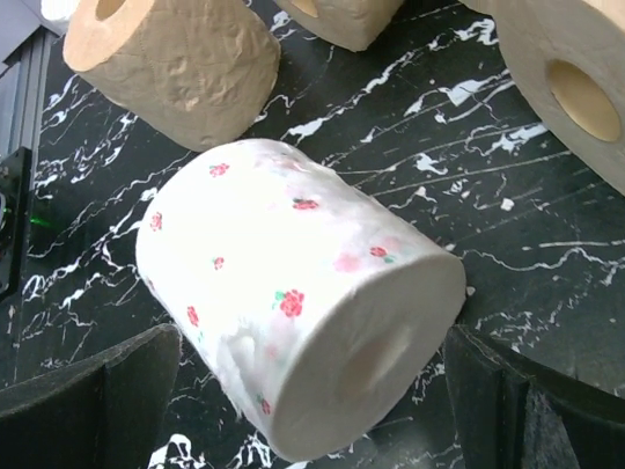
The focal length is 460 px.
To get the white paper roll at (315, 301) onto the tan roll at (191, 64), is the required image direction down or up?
up
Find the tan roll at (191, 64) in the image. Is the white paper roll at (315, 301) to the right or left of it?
right
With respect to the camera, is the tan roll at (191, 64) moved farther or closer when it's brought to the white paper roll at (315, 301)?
closer
